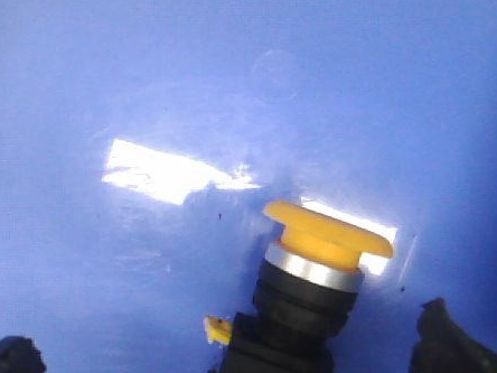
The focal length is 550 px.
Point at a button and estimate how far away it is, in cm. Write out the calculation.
Location: (288, 344)
Edges: (204, 320), (333, 365)
Size in the image = sqrt((333 - 204)**2 + (365 - 320)**2) = 137 px
Physical size ~ 4.2 cm
Depth = focal length * physical size / size in the image = 550 * 4.2 / 137 = 16.9 cm
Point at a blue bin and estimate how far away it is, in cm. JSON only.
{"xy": [69, 268], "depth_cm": 18.5}
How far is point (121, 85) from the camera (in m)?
0.178
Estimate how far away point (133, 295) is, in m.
0.185
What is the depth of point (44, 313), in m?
0.188
